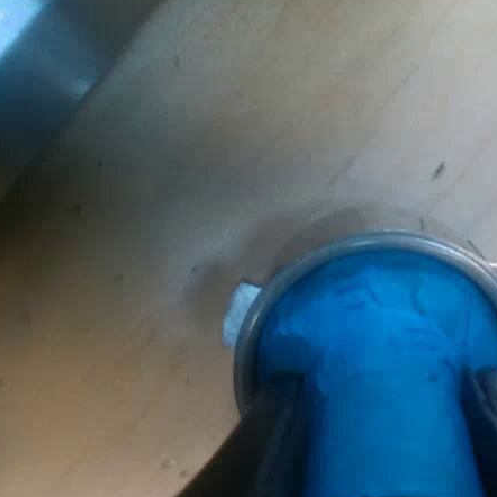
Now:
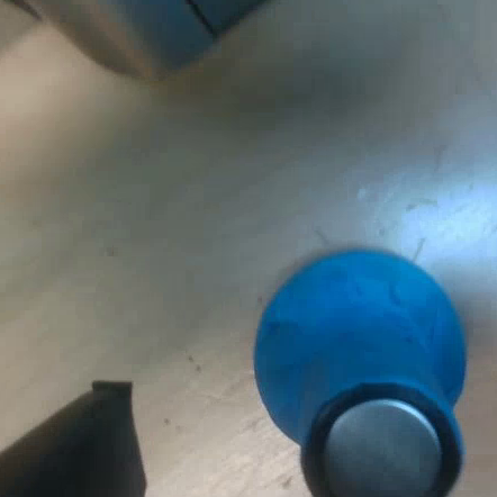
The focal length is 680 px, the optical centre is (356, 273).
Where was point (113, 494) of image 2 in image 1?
on the gripper
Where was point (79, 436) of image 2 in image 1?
on the gripper
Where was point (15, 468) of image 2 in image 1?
on the gripper
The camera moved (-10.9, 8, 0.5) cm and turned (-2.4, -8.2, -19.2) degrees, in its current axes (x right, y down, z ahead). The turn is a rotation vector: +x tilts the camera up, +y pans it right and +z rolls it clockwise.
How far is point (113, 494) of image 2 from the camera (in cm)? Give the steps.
Match in image 1: it moves with the camera, so can't triangulate
Depth by eye ≈ 10.8 cm
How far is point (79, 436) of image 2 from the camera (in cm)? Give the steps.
Match in image 1: it moves with the camera, so can't triangulate
Depth by eye ≈ 9.8 cm
